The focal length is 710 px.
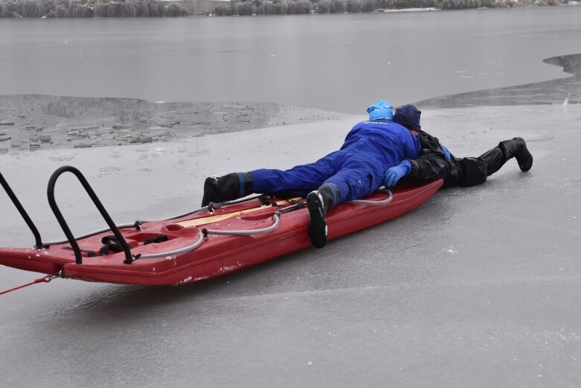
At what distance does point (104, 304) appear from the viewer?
3320 mm

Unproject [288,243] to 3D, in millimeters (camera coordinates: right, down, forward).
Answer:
(-12, 266, 3842)

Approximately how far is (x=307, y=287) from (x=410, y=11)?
156 feet

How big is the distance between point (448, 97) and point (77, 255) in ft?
26.4

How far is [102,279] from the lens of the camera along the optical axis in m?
2.98

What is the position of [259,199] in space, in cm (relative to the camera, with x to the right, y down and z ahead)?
(-20, 3, 450)

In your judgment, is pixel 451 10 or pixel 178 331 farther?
pixel 451 10

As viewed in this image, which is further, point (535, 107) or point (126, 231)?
point (535, 107)

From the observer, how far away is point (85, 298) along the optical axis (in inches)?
134

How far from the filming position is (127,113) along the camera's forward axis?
909cm

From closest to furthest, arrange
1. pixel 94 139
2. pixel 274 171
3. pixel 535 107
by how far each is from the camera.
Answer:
pixel 274 171
pixel 94 139
pixel 535 107

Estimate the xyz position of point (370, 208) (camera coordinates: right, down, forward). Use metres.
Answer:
(0.49, 0.09, 4.35)

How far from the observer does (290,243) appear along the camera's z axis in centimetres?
386

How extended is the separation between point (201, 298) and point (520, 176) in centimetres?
328

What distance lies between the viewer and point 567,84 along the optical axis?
36.8 feet

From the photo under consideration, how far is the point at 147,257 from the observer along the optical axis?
3162 millimetres

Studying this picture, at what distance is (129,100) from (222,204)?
6.31 metres

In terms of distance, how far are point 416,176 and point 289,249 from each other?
1.30 meters

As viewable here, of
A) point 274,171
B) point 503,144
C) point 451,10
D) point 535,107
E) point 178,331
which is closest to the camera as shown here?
point 178,331

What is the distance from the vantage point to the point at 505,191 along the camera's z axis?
524cm

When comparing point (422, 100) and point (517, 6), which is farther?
point (517, 6)

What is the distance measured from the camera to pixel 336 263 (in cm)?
386

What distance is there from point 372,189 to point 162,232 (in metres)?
1.47
